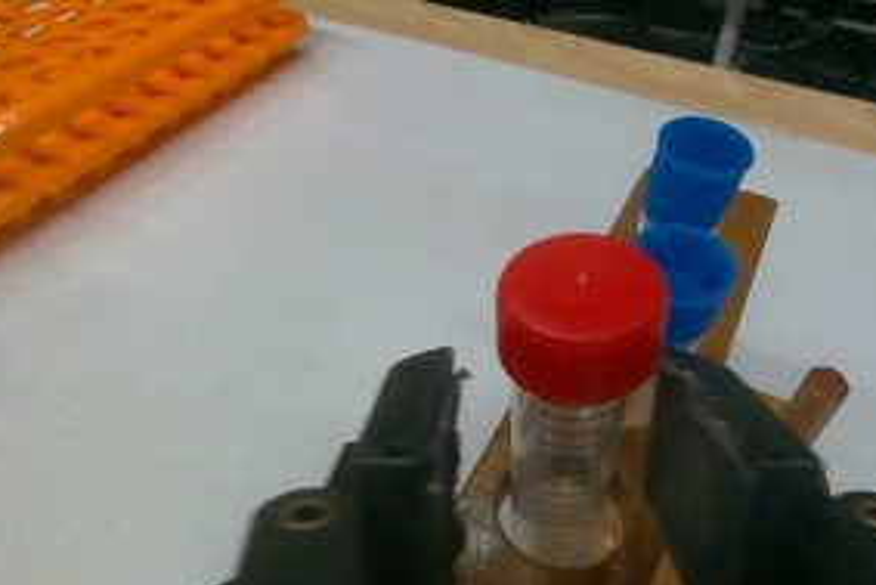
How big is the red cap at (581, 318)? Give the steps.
Actual size ≈ 1.8 cm
Opposite edges: (581, 236), (581, 403)
Size in pixels = 403 - 236 = 167 px
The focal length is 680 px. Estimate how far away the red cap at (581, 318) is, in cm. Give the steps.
Depth = focal length * actual size / size in pixels = 680 * 1.8 / 167 = 7.3 cm
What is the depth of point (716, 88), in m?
0.416
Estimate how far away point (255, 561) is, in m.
0.062
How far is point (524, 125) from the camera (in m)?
0.350
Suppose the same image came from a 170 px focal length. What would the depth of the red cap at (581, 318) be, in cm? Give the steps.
Depth = focal length * actual size / size in pixels = 170 * 1.8 / 167 = 1.8 cm
